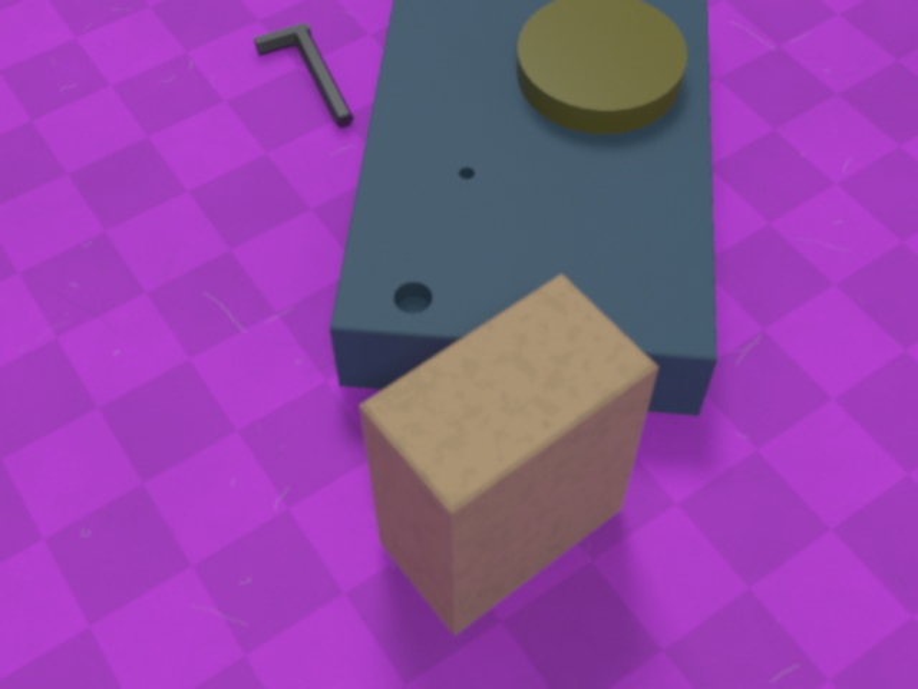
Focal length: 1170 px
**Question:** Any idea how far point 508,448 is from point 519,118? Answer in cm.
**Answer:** ~12.1 cm

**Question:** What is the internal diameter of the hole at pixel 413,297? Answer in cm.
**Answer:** ~0.9 cm

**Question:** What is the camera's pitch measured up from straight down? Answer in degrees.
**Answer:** ~33 degrees

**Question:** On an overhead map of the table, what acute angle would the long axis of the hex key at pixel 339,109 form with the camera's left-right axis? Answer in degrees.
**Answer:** ~67 degrees

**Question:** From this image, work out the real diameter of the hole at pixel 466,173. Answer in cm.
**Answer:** ~0.4 cm

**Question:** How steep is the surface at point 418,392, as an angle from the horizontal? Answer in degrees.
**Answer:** ~0 degrees

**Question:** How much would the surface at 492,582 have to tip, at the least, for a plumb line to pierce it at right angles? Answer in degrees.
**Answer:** ~90 degrees

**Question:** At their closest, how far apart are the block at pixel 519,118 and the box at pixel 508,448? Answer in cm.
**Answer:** ~0.7 cm

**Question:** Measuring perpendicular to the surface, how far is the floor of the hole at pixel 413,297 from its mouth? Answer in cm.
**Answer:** ~0.6 cm

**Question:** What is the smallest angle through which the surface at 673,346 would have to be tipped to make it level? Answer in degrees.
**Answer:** ~1 degree

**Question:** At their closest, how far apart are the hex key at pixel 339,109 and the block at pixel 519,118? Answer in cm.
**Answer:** ~0.9 cm

